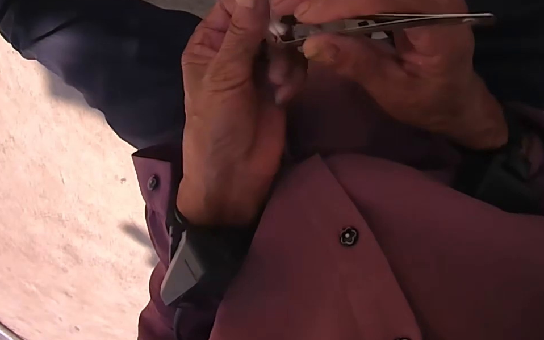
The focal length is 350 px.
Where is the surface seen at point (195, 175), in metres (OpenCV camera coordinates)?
(-0.046, 0.004, 0.207)

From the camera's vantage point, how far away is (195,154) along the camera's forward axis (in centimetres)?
20.2

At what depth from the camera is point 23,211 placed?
34.75 inches

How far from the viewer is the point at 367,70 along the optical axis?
16.3 cm

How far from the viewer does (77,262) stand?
1040 millimetres

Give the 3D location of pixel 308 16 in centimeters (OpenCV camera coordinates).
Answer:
(1.7, -7.1, 15.0)

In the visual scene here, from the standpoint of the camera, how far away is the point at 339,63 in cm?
15.8

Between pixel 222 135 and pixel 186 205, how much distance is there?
6.1 cm

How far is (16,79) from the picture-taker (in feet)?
1.976

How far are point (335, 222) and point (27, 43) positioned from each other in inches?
16.16

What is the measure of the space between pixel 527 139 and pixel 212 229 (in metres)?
0.245

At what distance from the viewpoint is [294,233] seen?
22.1cm

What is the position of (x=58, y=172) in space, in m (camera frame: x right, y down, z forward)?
(-0.550, 0.029, 0.786)

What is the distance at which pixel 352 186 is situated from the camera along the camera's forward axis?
0.217 m

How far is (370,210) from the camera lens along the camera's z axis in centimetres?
20.8
